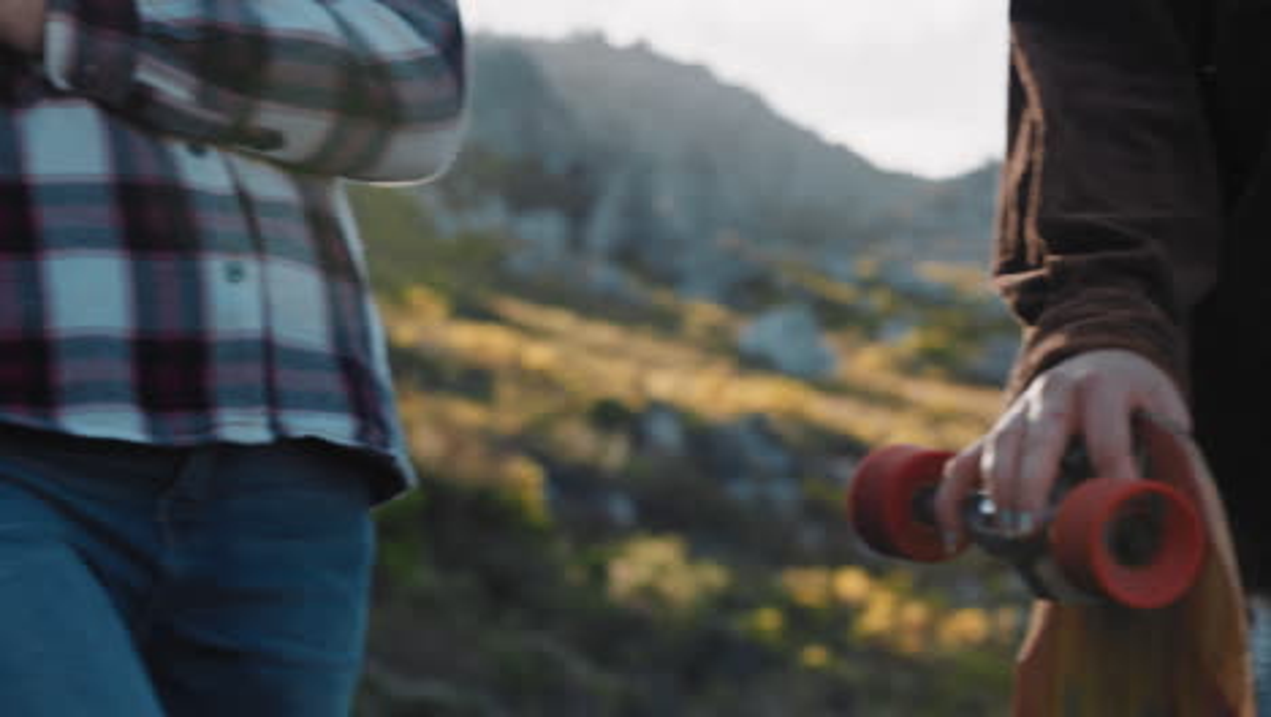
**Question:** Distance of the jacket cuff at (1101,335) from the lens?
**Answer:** About 1.36 m

